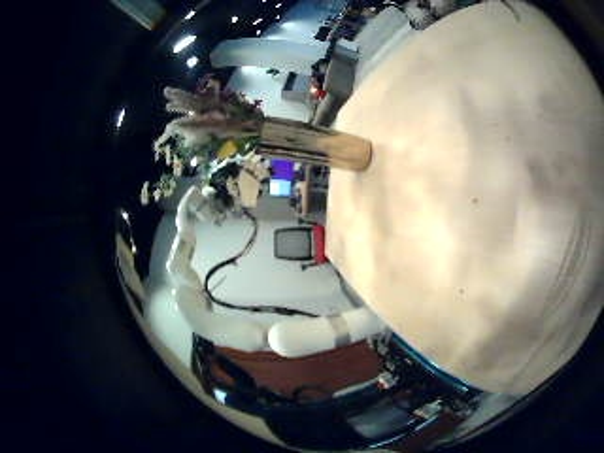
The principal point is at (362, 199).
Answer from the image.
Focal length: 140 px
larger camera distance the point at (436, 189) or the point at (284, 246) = the point at (284, 246)
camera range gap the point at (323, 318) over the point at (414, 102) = 5 centimetres
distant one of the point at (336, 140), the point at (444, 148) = the point at (336, 140)
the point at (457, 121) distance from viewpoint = 18 centimetres
